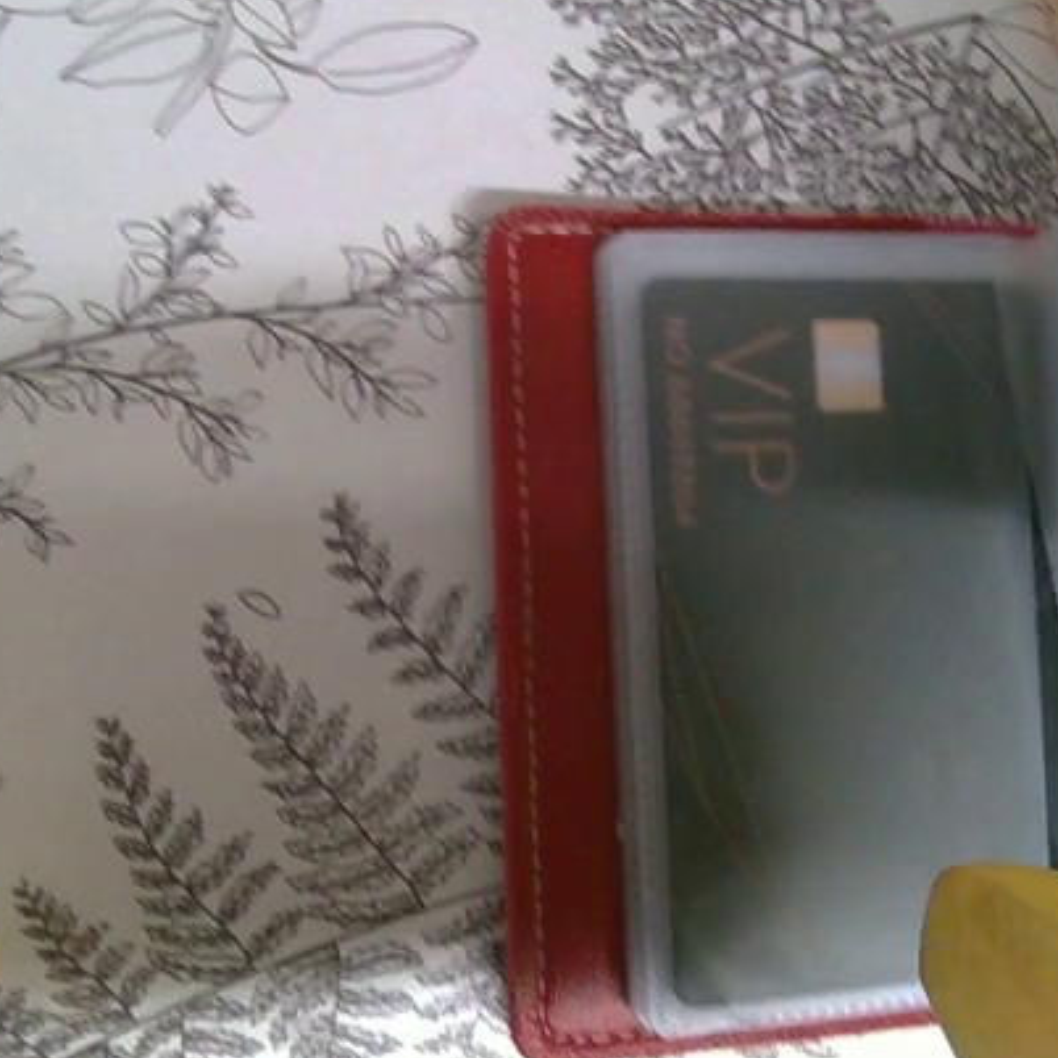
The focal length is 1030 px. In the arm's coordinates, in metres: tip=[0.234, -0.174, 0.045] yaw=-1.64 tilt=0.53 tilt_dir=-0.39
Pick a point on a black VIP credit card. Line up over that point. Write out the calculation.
Black VIP credit card: pixel (838, 719)
Where the gripper would land: (443, 824)
Error right in the picture ≈ 0.046 m
Error up in the picture ≈ 0.013 m
Picture right, in the arm's axes = (cos(yaw), sin(yaw)) = (cos(-1.64), sin(-1.64)) = (-0.069, -0.998)
Picture up, in the arm's axes = (-sin(yaw), cos(yaw)) = (0.998, -0.069)
Move = error right · picture right + error up · picture up = 0.046 · (-0.069, -0.998) + 0.013 · (0.998, -0.069) = (0.010, -0.047) m
Target = tip + move = (0.234, -0.174) + (0.010, -0.047) = (0.244, -0.221) m
Distance to move = √(0.010² + (-0.047)²) = 0.048 m
Lined up before the move (within 0.02 m)? 0.048 ≥ 0.02, so no
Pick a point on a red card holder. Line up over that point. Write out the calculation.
Red card holder: pixel (575, 1017)
Where the gripper would land: (443, 824)
Error right in the picture ≈ 0.015 m
Error up in the picture ≈ -0.022 m
Picture right, in the arm's axes = (cos(yaw), sin(yaw)) = (cos(-1.64), sin(-1.64)) = (-0.069, -0.998)
Picture up, in the arm's axes = (-sin(yaw), cos(yaw)) = (0.998, -0.069)
Move = error right · picture right + error up · picture up = 0.015 · (-0.069, -0.998) + (-0.022) · (0.998, -0.069) = (-0.023, -0.013) m
Target = tip + move = (0.234, -0.174) + (-0.023, -0.013) = (0.211, -0.187) m
Distance to move = √((-0.023)² + (-0.013)²) = 0.026 m
Lined up before the move (within 0.02 m)? 0.026 ≥ 0.02, so no
